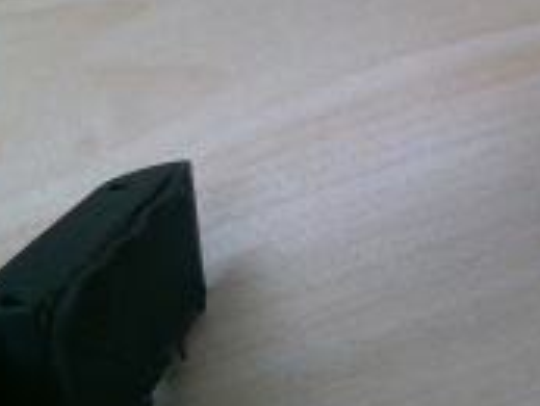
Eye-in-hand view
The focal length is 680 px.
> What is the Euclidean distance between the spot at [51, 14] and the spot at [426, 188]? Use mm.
81
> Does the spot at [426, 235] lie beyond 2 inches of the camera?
yes
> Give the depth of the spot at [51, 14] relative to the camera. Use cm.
14.0
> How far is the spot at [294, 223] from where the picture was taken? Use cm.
11.1
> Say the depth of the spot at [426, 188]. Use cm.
10.9
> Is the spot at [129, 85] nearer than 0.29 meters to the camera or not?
yes
